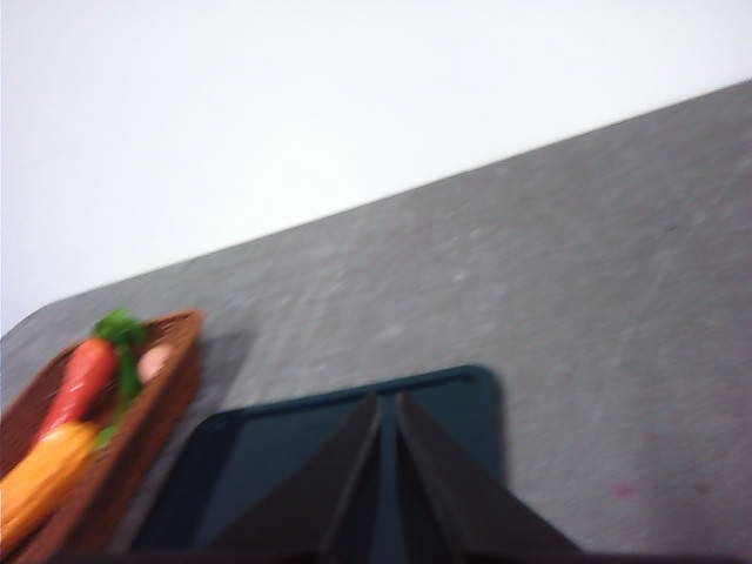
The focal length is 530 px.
- the corn seen at (41, 476) horizontal offset from tool tip (centimeters; count right as positive): -26.4
- jaw tips to the corn seen at (41, 476) forward along the tool axis (centimeters): 22.1
- Up or down in image to aim the gripper at the corn seen at (41, 476): down
